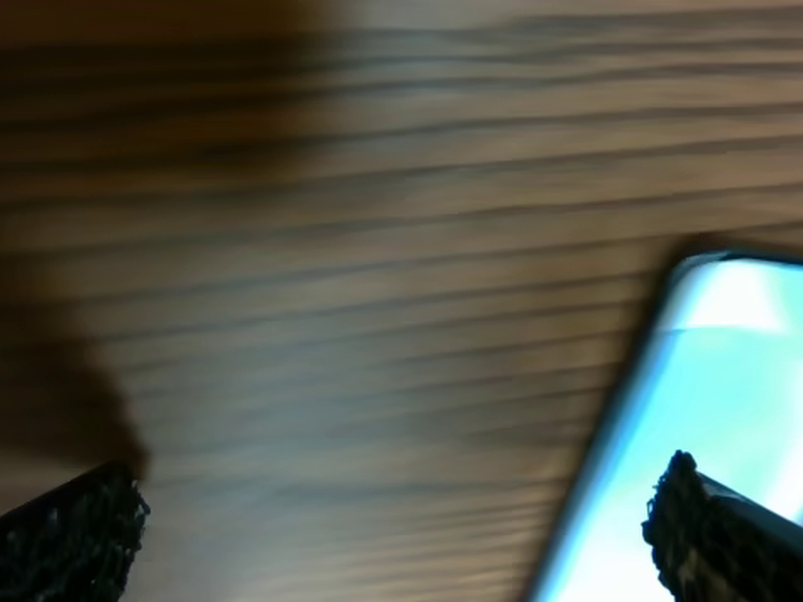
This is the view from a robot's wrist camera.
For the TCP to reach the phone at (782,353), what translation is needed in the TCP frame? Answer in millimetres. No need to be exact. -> Travel 82 millimetres to the right, 11 millimetres up and 29 millimetres forward.
